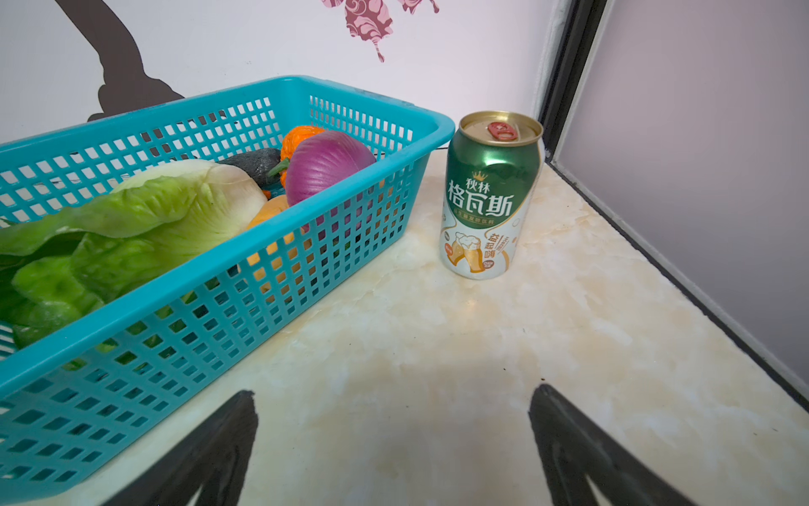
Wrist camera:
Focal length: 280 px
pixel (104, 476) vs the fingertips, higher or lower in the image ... lower
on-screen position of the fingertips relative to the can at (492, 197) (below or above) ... below
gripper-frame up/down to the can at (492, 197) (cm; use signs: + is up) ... 2.7
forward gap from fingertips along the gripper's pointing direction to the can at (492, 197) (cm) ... 11.6
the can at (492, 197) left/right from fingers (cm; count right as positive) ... 6.8
